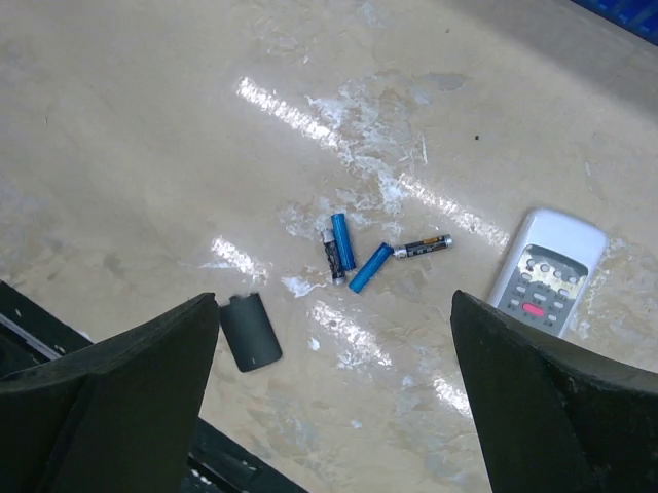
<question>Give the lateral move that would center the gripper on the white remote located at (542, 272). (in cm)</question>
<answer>Right 14.1 centimeters</answer>
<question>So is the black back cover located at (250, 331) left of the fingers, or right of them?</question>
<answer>Left</answer>
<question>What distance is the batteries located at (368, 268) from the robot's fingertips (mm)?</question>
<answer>152 millimeters</answer>
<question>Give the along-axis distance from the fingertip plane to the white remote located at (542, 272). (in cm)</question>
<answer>8.3 centimeters</answer>
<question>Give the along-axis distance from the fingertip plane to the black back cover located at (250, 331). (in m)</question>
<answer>0.075 meters</answer>
